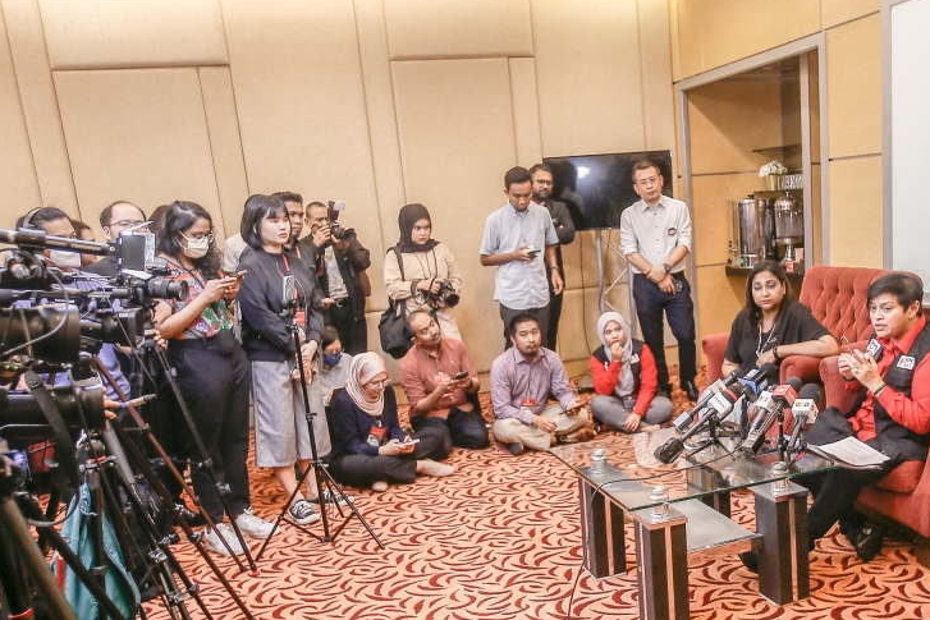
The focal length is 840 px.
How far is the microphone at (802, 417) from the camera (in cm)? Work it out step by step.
Opposite edges: (818, 385), (787, 450)
True size parallel to the image plane: about 23.5 cm
Size in pixels = sqrt((818 - 787)^2 + (450 - 385)^2) = 72 px
Distance = focal length * true size / size in pixels = 840 * 23.5 / 72 = 274.2 cm
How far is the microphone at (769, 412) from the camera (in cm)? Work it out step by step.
Opposite edges: (782, 384), (752, 455)
True size parallel to the image plane: about 26.5 cm
Size in pixels = sqrt((782 - 752)^2 + (455 - 384)^2) = 77 px
Distance = focal length * true size / size in pixels = 840 * 26.5 / 77 = 289.1 cm
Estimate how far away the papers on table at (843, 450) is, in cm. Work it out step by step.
Opposite edges: (807, 446), (889, 459)
True size parallel to the image plane: about 27.9 cm
Size in pixels = sqrt((889 - 807)^2 + (459 - 446)^2) = 83 px
Distance = focal length * true size / size in pixels = 840 * 27.9 / 83 = 282.4 cm
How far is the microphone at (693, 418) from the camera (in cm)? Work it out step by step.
Opposite edges: (654, 455), (743, 393)
True size parallel to the image plane: about 37.9 cm
Size in pixels = sqrt((743 - 654)^2 + (455 - 393)^2) = 108 px
Distance = focal length * true size / size in pixels = 840 * 37.9 / 108 = 294.8 cm
